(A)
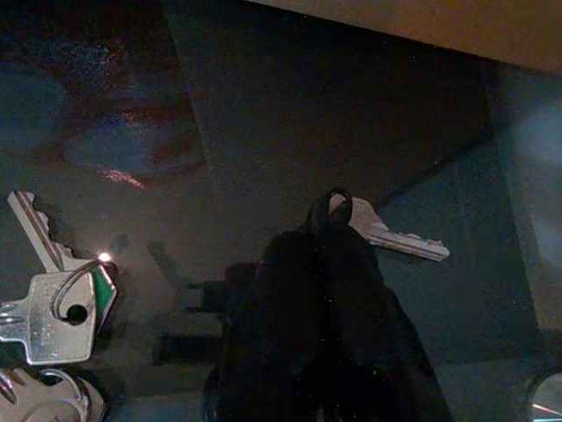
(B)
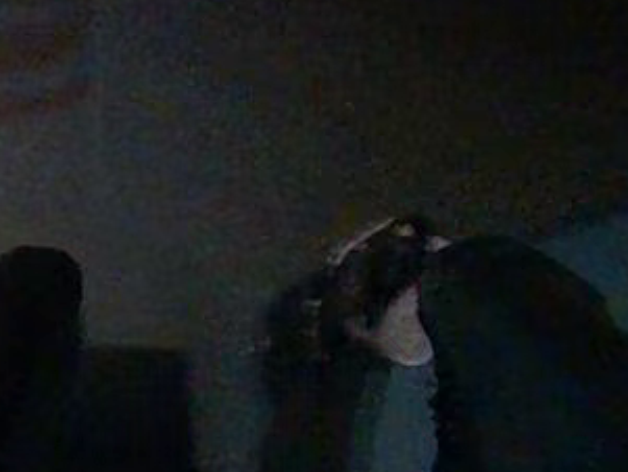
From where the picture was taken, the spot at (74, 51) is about 0.124 m away.
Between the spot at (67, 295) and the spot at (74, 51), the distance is 0.049 m.
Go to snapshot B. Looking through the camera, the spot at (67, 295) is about 0.092 m away.
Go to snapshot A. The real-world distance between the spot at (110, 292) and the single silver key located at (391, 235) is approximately 0.091 m.
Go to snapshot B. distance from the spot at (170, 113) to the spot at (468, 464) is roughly 0.068 m
